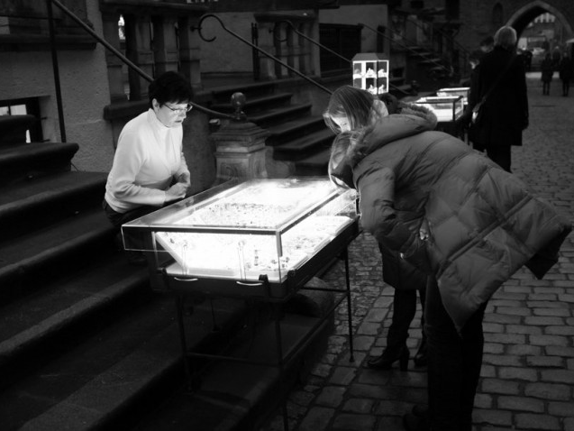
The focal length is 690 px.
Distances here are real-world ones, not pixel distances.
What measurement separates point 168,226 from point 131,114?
4.03 m

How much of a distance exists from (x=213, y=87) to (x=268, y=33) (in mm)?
1978

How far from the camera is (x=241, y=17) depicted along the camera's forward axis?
42.1ft

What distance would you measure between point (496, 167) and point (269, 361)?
182cm

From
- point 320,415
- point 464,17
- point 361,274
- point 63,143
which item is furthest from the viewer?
point 464,17

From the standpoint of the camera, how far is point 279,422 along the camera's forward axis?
4114 millimetres

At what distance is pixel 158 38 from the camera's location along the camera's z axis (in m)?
8.04

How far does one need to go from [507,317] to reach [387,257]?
160cm

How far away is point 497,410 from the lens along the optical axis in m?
4.05

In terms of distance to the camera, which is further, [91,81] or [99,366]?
[91,81]

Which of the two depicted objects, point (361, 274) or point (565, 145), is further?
point (565, 145)

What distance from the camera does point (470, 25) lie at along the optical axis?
48862mm

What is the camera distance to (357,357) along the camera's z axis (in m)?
4.86

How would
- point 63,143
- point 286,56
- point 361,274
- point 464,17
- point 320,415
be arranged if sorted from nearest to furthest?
1. point 320,415
2. point 63,143
3. point 361,274
4. point 286,56
5. point 464,17

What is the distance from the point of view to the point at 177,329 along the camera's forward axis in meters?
4.25

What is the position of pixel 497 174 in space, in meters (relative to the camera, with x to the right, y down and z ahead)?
(1.00, -0.19, 3.29)

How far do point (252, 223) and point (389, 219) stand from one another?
2.51ft

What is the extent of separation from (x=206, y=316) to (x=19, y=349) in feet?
4.30

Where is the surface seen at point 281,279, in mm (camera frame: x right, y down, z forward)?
(-27, 317, 3451)

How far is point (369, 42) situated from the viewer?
788 inches

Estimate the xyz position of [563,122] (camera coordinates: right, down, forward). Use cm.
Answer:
(745, -251, 1860)

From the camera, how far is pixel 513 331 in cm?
513

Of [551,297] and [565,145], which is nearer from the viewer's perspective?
[551,297]
